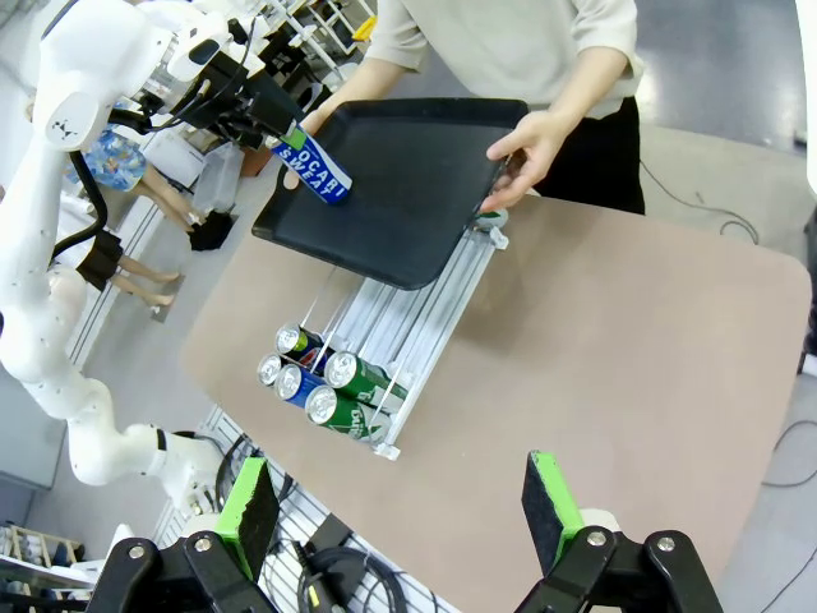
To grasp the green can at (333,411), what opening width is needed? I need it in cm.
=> about 4.5 cm
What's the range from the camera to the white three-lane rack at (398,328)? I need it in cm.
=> about 74.5 cm
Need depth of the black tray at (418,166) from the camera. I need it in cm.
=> about 62.2 cm
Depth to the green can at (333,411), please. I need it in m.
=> about 0.568 m
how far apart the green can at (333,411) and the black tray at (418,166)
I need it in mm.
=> about 348 mm
